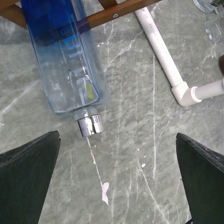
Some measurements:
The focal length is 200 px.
[INFO] TCP lateral offset to the silver cap at pixel <88, 126> (cm): 3.7 to the left
[INFO] fingertip approach offset of the silver cap at pixel <88, 126> (cm): 5.3
